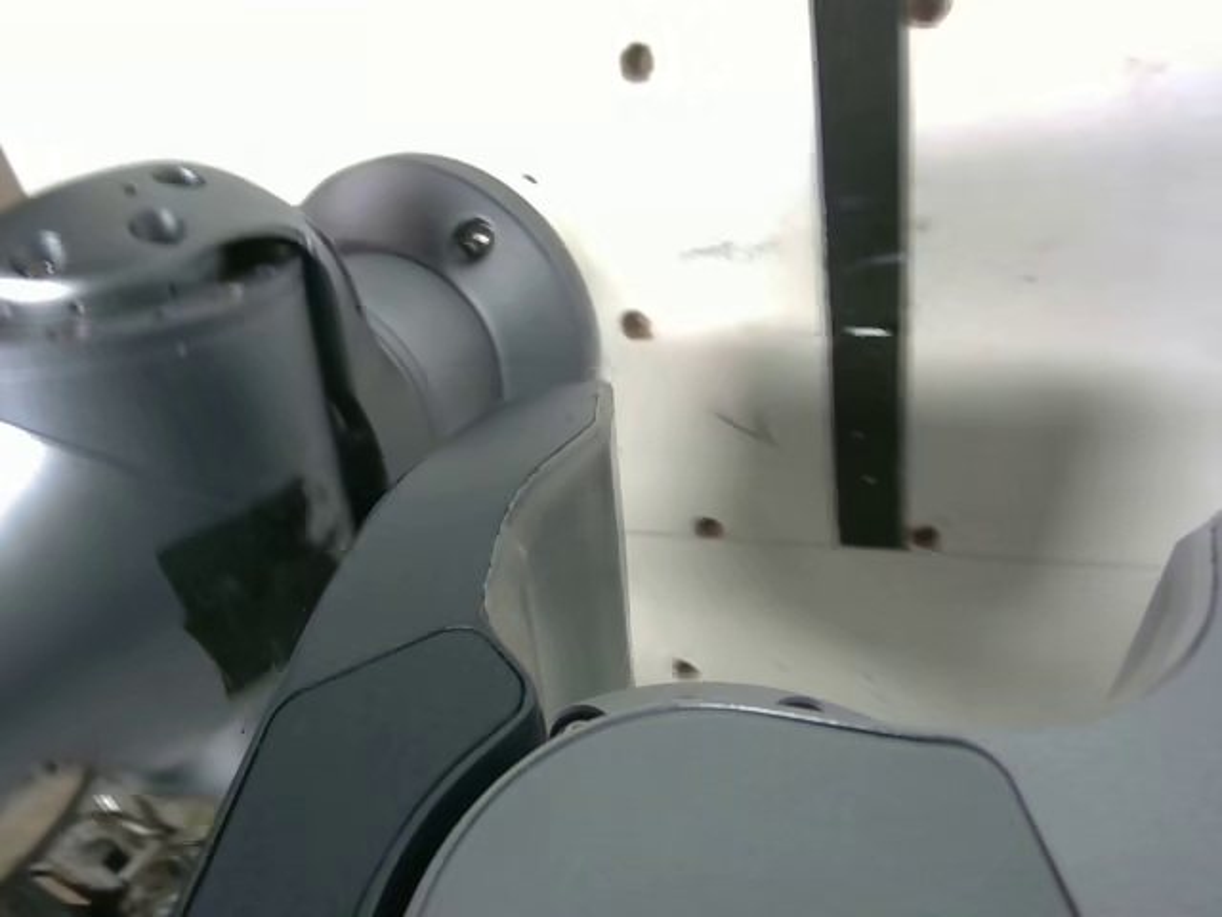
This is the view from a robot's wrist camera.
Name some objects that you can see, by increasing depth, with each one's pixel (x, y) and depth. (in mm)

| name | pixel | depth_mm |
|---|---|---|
| black strip | [247, 585] | 133 |
| black strip | [858, 44] | 160 |
| shiny metal part | [476, 235] | 197 |

